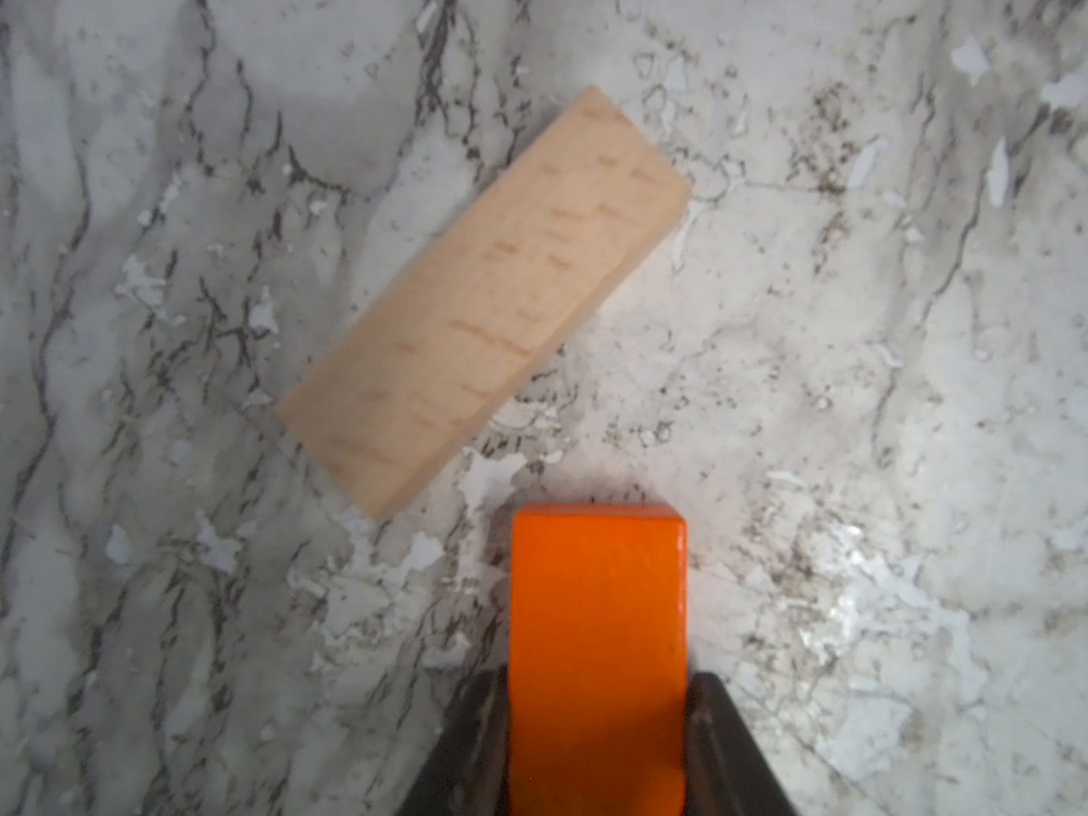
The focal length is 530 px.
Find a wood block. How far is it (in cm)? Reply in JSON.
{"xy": [486, 299], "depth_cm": 9.1}
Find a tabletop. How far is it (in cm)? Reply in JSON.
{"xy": [964, 327], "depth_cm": 10.2}
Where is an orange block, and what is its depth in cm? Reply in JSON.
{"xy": [598, 594], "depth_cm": 8.3}
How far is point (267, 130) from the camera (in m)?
0.11
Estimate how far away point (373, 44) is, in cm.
10.7
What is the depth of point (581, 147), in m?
0.09
